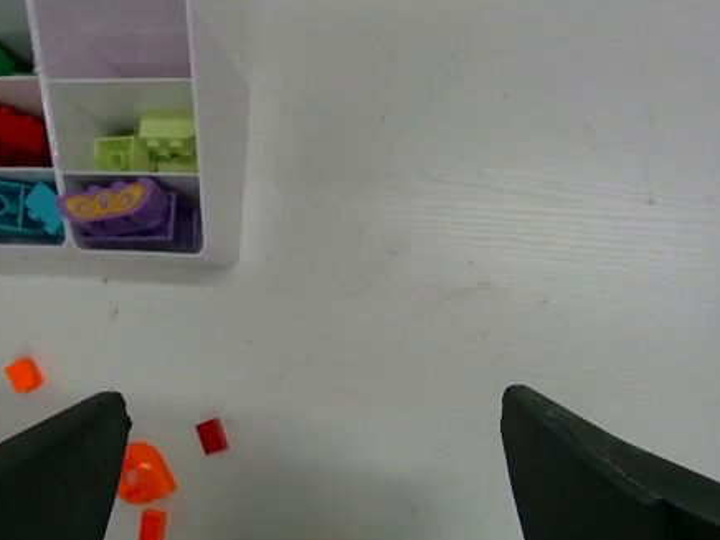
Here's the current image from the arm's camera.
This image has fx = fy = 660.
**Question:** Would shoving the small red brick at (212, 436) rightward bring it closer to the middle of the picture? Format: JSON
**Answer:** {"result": "yes"}

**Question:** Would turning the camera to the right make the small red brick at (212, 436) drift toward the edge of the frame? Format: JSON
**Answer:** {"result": "yes"}

